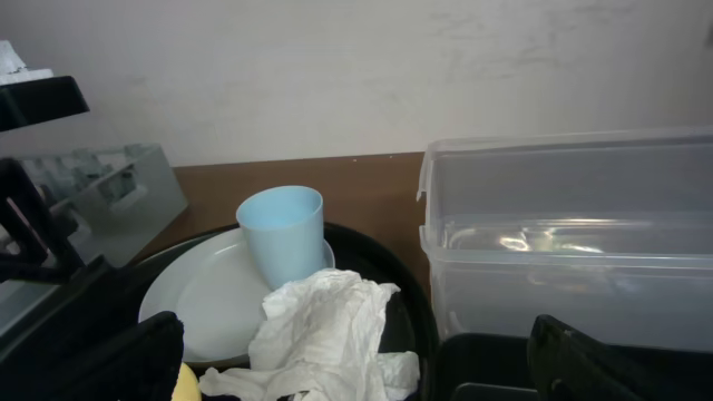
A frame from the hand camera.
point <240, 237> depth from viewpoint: 0.424 metres
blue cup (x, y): <284, 231>
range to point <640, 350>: 0.209 metres
